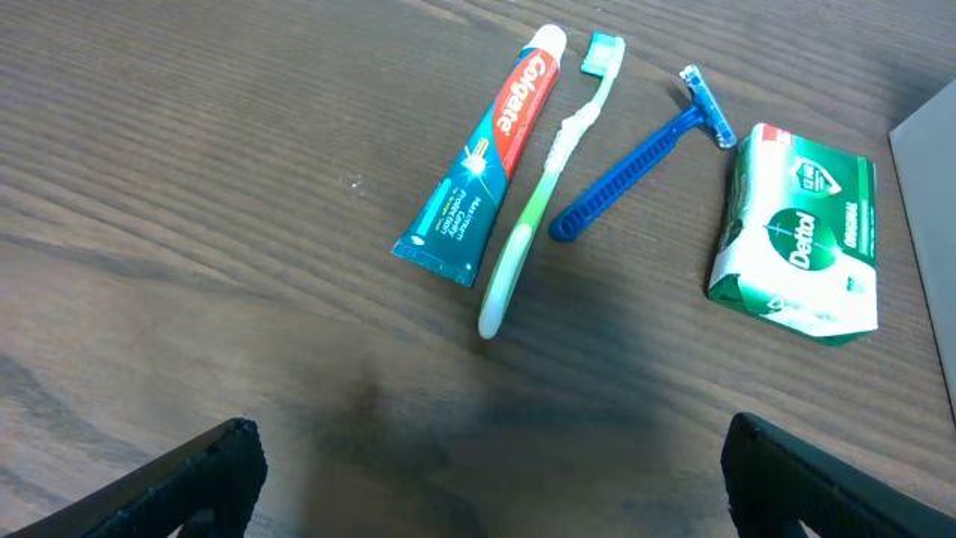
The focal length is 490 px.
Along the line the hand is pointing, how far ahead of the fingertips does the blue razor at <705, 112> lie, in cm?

Approximately 17.6 cm.

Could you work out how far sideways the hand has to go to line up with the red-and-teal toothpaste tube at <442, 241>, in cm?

Left 1.5 cm.

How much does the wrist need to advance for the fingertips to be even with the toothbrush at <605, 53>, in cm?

Approximately 21.1 cm.

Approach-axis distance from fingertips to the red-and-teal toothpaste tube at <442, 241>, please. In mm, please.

Approximately 109 mm.

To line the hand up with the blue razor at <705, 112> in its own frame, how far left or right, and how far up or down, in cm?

Right 11.1 cm / up 3.7 cm.

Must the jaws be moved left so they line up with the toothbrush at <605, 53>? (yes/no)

No.

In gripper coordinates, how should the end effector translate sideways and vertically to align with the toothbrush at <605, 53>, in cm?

Right 6.6 cm / up 6.3 cm.

